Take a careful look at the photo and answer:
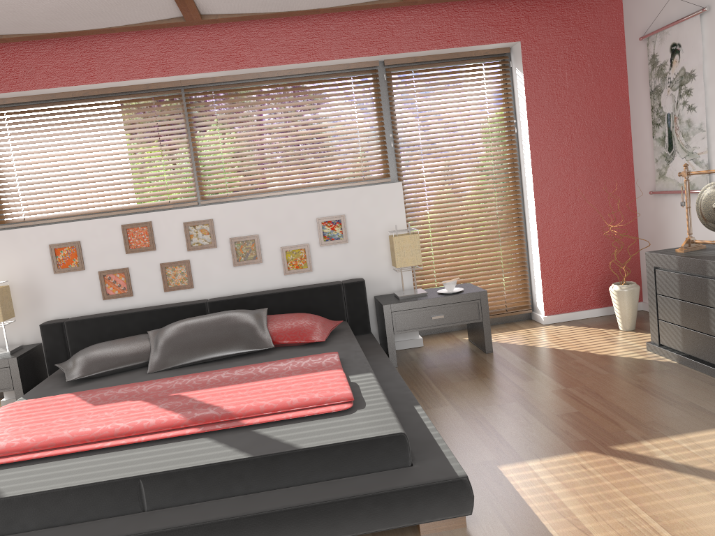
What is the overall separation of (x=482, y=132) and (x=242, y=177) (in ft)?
6.02

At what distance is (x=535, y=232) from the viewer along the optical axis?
468 centimetres

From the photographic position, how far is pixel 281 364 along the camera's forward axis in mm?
3130

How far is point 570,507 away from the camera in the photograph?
2.13m

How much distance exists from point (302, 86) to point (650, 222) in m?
2.74

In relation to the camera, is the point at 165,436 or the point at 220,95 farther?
the point at 220,95

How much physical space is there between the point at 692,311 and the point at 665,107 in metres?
1.60

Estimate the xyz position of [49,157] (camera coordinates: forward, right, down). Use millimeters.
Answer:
(4346, -2159, -777)

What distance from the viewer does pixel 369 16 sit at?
434cm

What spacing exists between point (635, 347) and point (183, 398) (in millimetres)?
2743

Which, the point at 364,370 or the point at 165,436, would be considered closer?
the point at 165,436

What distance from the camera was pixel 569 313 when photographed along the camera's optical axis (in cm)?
473

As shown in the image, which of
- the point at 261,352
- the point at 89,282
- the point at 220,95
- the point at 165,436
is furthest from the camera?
the point at 220,95

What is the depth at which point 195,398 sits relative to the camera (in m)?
2.70

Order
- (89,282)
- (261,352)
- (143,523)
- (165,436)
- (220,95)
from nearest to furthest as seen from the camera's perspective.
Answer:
(143,523) → (165,436) → (261,352) → (89,282) → (220,95)

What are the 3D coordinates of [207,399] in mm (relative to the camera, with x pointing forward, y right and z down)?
(2667, -648, 567)

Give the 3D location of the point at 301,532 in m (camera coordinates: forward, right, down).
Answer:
(2.00, -0.18, 0.85)

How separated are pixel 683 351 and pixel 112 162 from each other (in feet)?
12.9

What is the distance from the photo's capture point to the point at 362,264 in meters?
4.41

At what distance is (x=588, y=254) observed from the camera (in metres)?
4.71

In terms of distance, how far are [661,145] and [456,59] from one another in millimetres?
1581

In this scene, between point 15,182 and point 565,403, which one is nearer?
point 565,403

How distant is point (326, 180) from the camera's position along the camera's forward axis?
4659 millimetres
